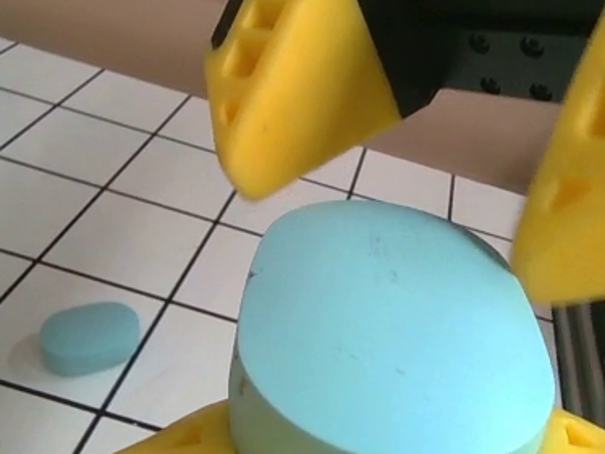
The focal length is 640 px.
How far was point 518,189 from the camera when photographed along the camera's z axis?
2.471 feet

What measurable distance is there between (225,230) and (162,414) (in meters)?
0.184

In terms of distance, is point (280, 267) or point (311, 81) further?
point (311, 81)

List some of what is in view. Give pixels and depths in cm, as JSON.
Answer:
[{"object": "light-blue oval pebble", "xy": [89, 338], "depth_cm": 41.3}, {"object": "charging case", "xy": [393, 356], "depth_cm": 7.4}]

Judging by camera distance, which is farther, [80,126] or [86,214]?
[80,126]

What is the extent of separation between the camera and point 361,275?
85 mm

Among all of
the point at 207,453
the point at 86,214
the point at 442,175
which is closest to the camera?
the point at 207,453

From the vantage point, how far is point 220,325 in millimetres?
465

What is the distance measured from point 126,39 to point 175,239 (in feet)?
1.121

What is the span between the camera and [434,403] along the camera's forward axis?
7.0 centimetres

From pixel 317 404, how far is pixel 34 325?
0.410 meters

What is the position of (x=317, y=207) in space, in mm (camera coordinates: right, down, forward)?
(3, -3, 100)

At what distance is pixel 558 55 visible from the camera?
0.514 ft

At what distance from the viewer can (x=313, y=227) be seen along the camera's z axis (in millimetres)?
94

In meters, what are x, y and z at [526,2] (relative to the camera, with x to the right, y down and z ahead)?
(0.056, -0.057, 0.155)

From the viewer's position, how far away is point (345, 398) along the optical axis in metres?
0.070

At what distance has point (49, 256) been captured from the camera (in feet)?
1.604
